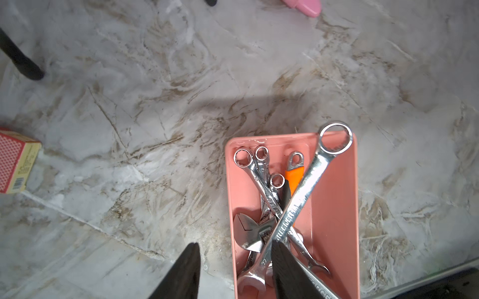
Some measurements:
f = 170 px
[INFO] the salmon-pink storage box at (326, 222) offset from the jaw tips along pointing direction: 11.6 cm.
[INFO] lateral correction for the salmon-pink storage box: Right.
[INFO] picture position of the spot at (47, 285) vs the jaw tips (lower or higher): Lower.
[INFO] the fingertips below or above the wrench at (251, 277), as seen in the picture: Above.
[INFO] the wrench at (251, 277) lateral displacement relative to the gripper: Right 2.1 cm.
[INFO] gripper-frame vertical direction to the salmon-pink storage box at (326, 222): Down.
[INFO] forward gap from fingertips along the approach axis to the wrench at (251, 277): 7.6 cm.
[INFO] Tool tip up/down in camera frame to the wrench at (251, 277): Down.
